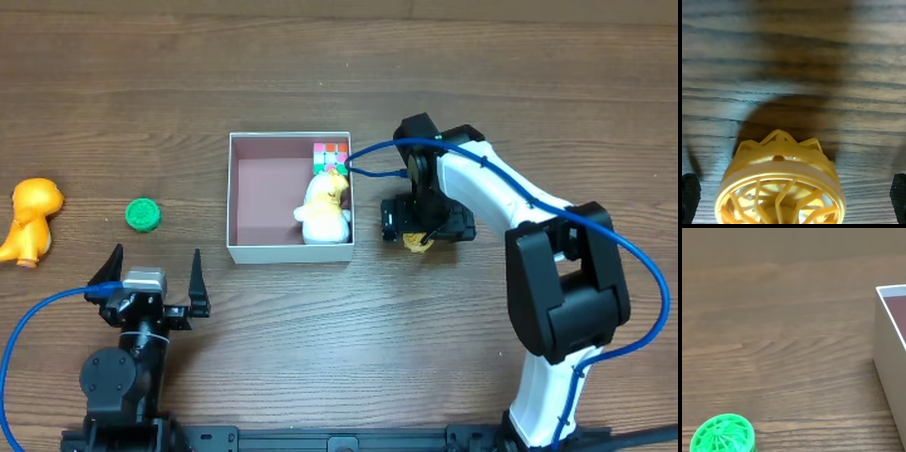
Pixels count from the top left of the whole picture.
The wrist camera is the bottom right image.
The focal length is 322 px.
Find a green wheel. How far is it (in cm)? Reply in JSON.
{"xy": [723, 443], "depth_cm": 25.2}
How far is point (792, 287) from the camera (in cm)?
52.1
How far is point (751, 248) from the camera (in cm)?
59.6
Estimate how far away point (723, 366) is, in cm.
36.8
